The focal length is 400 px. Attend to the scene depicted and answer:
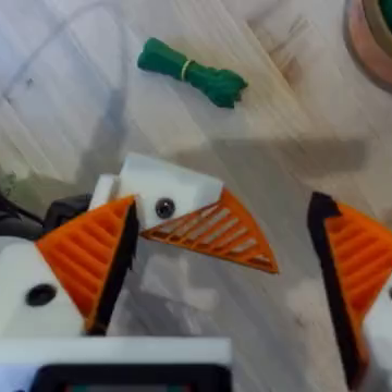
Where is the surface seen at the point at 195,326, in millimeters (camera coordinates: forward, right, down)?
(400, 0, 130)

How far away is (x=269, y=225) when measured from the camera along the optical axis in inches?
15.04

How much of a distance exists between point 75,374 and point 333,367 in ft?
1.144

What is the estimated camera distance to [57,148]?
391 mm

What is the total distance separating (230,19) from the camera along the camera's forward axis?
364 millimetres

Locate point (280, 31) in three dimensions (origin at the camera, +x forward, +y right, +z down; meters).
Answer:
(0.361, 0.078, -0.152)

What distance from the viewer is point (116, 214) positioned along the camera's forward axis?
0.612 ft

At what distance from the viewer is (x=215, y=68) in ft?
1.158

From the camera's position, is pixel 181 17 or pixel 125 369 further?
pixel 181 17

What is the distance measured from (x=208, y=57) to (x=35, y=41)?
165 mm

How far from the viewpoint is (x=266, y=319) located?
1.289 feet

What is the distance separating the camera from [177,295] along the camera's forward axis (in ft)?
1.305

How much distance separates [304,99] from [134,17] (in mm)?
176

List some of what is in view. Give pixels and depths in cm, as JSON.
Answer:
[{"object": "white holder", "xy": [164, 193], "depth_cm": 20.5}, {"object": "green vegetable", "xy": [192, 74], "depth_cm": 34.9}]

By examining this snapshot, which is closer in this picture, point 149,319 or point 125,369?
point 125,369

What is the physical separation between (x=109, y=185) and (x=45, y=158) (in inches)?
8.85

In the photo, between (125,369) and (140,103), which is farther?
(140,103)

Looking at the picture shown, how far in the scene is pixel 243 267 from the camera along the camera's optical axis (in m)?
0.389
